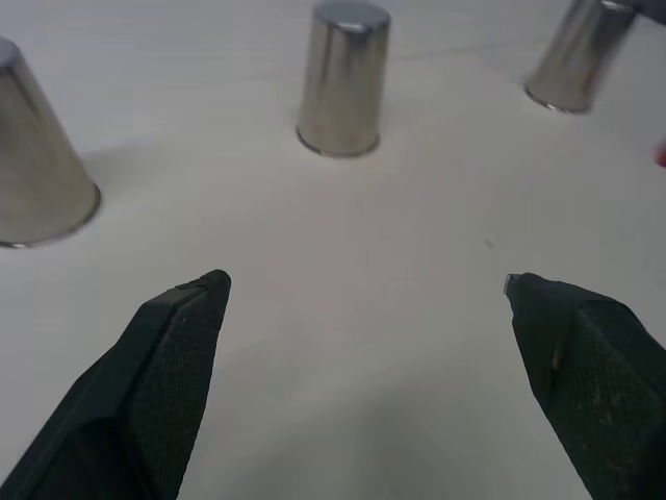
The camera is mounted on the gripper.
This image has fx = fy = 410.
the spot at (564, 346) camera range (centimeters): 7.5
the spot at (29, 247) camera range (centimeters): 20.1
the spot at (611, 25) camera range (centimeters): 31.7
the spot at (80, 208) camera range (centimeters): 21.1
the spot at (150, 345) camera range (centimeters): 6.5
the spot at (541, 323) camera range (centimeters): 8.3
